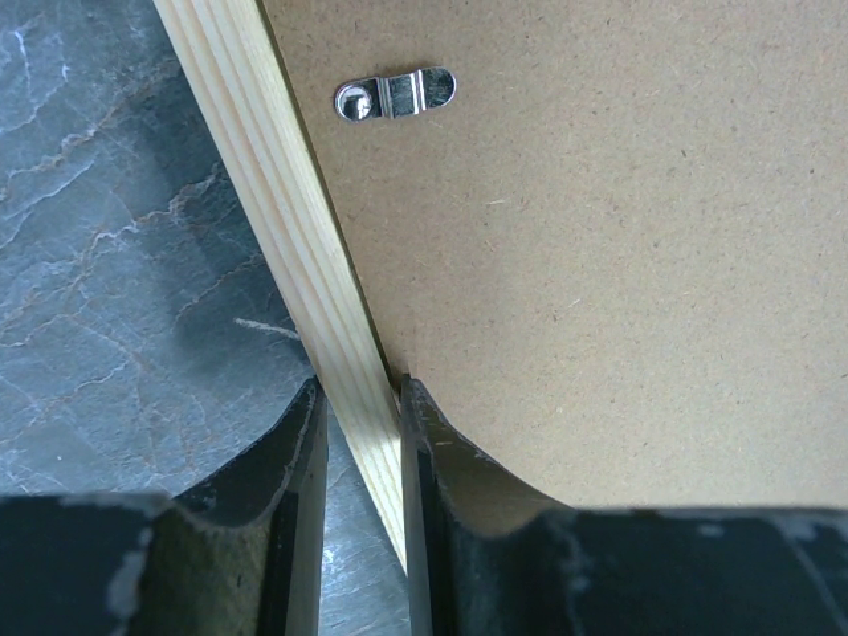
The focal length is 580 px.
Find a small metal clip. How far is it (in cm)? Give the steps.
Position in the image: (408, 93)
Edges: (336, 105), (454, 85)
Apparent size = √((454 − 336)² + (105 − 85)²) = 120 px
True size ≈ 2.5 cm
Distance = focal length × true size ÷ apparent size = 580 × 2.5 ÷ 120 = 12.1 cm
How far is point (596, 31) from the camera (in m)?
0.120
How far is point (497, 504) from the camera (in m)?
0.073
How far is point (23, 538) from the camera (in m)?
0.032
